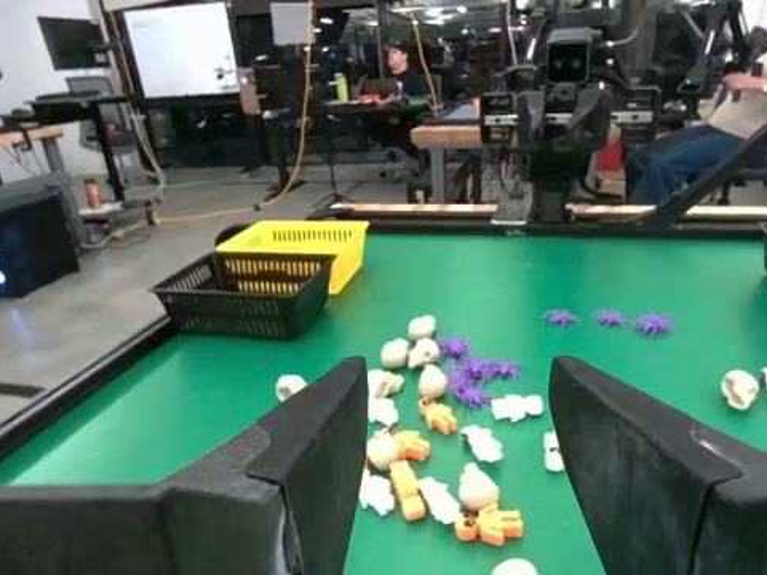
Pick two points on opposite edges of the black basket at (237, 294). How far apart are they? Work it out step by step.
Real size ≈ 15.8 cm
Edges: (154, 293), (326, 297)
Size in pixels = √((326 − 154)² + (297 − 293)²) = 172 px
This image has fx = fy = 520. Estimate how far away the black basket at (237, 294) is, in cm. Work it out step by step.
Distance = focal length × real size ÷ size in pixels = 520 × 15.8 ÷ 172 = 47.8 cm
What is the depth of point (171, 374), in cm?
43.1
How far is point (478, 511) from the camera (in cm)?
27.9
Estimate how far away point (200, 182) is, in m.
4.709
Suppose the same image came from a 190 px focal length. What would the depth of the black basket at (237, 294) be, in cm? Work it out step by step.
Distance = focal length × real size ÷ size in pixels = 190 × 15.8 ÷ 172 = 17.5 cm
